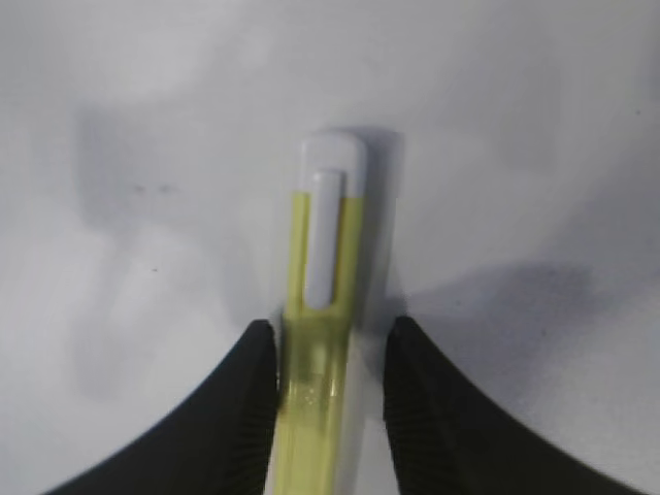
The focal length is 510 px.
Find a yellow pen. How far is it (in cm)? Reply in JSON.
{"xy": [328, 198], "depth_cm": 10.5}
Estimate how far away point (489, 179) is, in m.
0.108
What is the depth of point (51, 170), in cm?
12.4
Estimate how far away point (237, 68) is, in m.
0.111
